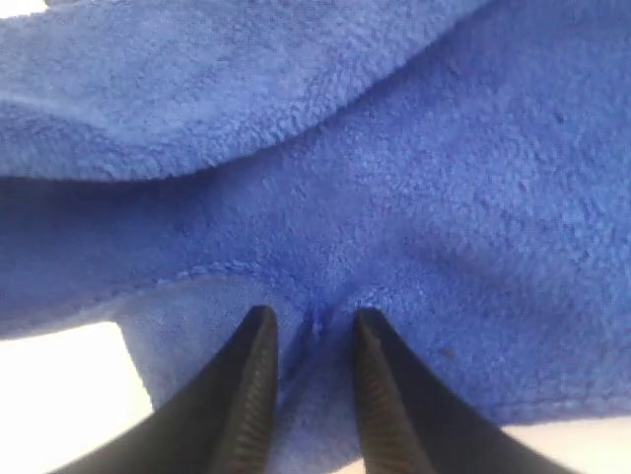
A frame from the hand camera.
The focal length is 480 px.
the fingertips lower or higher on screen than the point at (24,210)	lower
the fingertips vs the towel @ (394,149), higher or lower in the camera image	lower
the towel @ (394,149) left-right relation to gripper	right
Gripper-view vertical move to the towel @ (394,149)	up
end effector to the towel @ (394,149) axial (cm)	0.9
